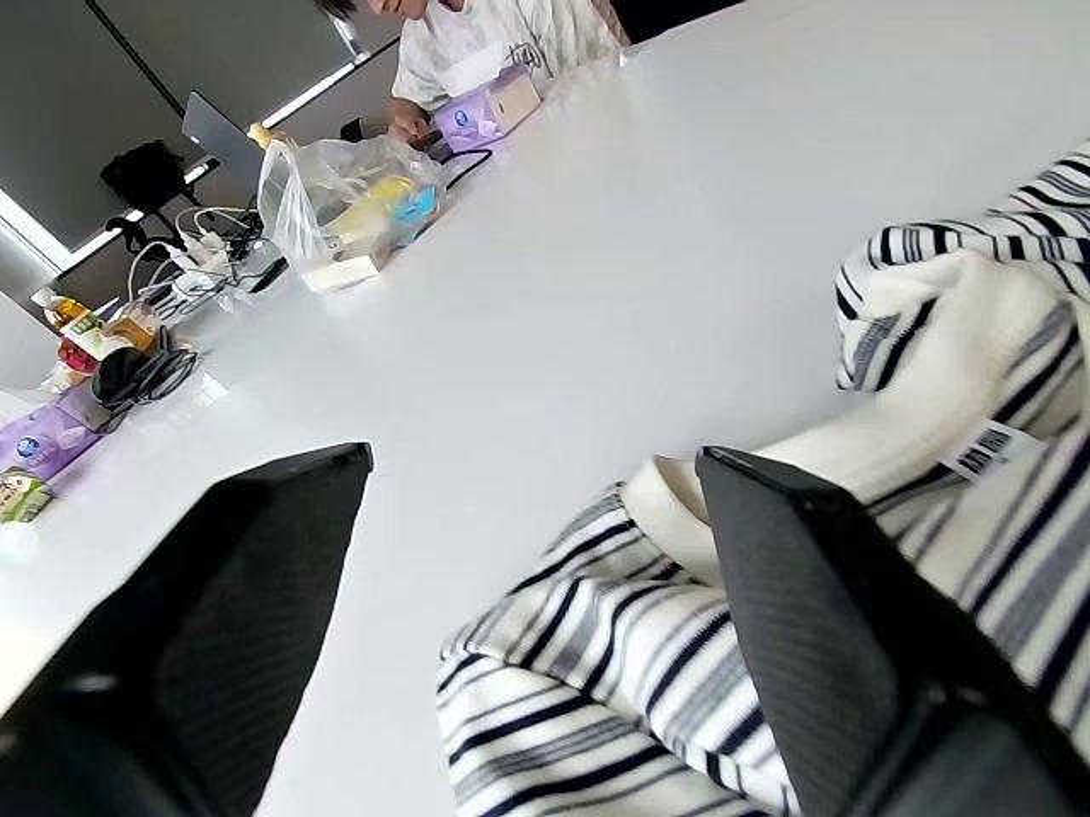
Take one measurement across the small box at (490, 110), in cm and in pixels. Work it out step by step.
Real size ≈ 15.9 cm
Opposite edges: (445, 137), (533, 86)
Size in the image = √((533 - 445)² + (137 - 86)²) = 102 px
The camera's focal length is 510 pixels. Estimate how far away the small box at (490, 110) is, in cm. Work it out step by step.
Depth = focal length × real size / size in the image = 510 × 15.9 / 102 = 79.5 cm
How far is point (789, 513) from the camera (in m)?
0.068
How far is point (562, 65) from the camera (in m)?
0.947
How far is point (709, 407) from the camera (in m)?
0.208
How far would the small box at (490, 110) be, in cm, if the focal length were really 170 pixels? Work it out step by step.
Depth = focal length × real size / size in the image = 170 × 15.9 / 102 = 26.5 cm
